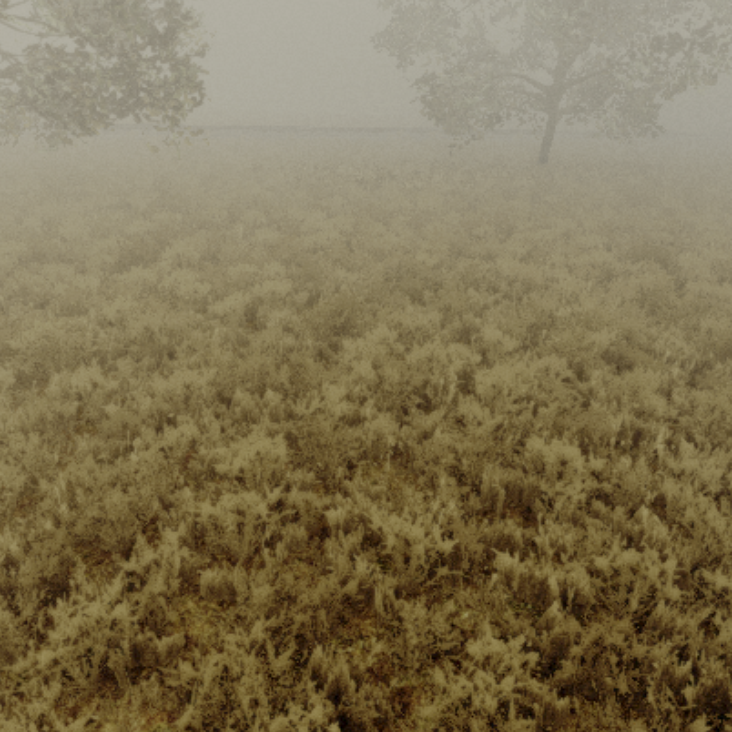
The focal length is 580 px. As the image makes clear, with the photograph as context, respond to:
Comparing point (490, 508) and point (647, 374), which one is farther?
point (647, 374)

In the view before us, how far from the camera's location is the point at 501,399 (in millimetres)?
6552

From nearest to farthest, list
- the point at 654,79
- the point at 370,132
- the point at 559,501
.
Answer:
1. the point at 559,501
2. the point at 654,79
3. the point at 370,132

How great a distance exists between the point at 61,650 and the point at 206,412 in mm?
2942

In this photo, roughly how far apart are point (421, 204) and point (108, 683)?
1366cm

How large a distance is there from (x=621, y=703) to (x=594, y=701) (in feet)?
1.72

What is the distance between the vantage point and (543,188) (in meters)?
19.1

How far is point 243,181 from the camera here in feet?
60.8

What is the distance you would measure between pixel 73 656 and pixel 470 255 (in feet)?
33.7

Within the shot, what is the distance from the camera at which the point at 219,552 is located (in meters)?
4.76

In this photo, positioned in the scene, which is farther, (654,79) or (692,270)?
(654,79)

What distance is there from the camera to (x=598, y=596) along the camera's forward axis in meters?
4.46

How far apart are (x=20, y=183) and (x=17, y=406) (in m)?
12.6

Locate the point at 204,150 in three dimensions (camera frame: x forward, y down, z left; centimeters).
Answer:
(2502, -975, 726)

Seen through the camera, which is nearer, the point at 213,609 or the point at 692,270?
the point at 213,609

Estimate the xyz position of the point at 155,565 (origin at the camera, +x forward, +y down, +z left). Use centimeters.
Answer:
(416, 136, 147)

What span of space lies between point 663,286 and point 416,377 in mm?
5604

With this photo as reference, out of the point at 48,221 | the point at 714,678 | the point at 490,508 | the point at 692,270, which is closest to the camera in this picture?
the point at 714,678

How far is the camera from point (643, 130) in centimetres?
2613

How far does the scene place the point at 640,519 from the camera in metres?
5.15

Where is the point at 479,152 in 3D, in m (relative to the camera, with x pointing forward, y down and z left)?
(29.64, -11.28, -5.92)

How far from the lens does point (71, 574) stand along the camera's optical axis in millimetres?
4183

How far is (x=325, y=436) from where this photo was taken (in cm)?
545
